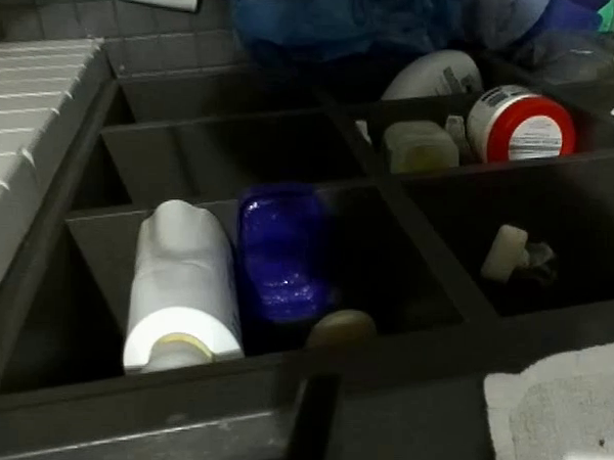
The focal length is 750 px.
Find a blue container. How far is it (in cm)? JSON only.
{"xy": [284, 289], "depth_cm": 59.0}
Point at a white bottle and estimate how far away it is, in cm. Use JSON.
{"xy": [185, 333], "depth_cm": 42.9}
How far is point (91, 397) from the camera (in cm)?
34.4
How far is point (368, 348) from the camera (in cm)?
37.6
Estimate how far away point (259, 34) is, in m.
1.005
